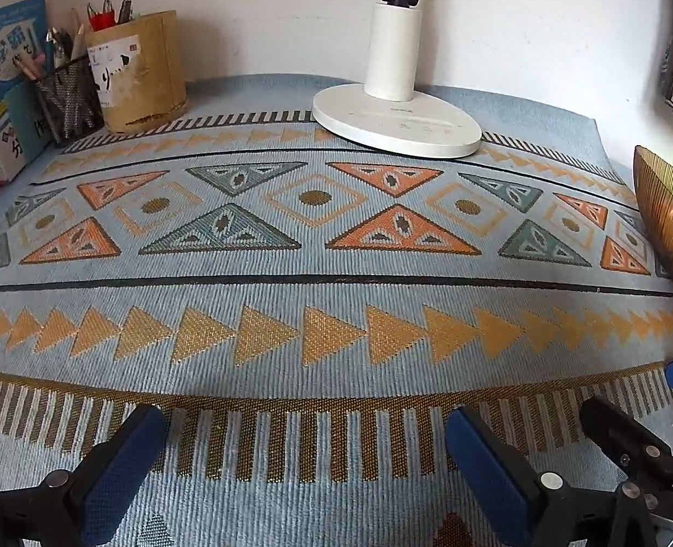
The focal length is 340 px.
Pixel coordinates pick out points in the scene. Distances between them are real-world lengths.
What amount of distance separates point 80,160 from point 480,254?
13.47 inches

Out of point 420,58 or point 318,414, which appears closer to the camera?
point 318,414

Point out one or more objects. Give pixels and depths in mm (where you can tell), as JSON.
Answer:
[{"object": "patterned tablecloth", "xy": [306, 286], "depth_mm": 150}, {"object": "bamboo pen holder", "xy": [141, 72], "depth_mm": 228}, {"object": "black mesh pen cup", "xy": [70, 98]}]

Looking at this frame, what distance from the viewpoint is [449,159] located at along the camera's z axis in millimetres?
254

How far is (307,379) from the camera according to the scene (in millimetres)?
119

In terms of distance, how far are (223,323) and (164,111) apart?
0.855ft

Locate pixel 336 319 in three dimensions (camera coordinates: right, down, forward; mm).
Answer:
(0, 19, 139)

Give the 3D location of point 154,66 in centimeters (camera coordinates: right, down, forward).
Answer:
(-16.0, -19.9, 23.3)

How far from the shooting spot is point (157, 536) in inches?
2.83

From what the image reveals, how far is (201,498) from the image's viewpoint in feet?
0.278

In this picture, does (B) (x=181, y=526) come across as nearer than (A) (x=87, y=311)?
Yes

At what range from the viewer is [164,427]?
0.096 m

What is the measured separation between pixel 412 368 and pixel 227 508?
8.6 cm

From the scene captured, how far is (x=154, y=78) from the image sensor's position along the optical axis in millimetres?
241

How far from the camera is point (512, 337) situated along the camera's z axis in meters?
0.141

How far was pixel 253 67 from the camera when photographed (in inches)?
12.96

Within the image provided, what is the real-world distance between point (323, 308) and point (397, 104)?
239 mm

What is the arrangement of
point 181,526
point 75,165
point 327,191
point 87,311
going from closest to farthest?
point 181,526
point 87,311
point 327,191
point 75,165
